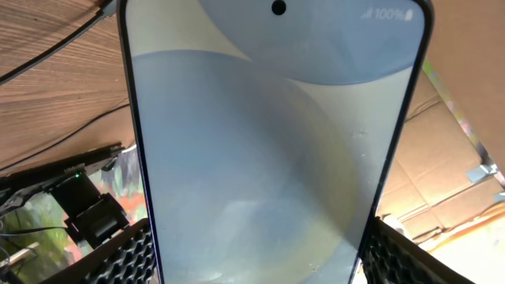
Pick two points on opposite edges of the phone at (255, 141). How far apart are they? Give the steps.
Real size: about 7.6 cm
Endpoints: (136, 141), (397, 141)
Size in the image = 397 - 136 = 261 px
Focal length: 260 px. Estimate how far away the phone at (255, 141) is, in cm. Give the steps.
Distance = focal length * real size / size in the image = 260 * 7.6 / 261 = 7.6 cm
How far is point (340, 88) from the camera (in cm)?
6.9
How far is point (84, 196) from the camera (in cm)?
44.6
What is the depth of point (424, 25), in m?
0.061
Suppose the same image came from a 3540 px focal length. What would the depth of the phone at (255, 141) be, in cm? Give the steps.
Distance = focal length * real size / size in the image = 3540 * 7.6 / 261 = 103.1 cm
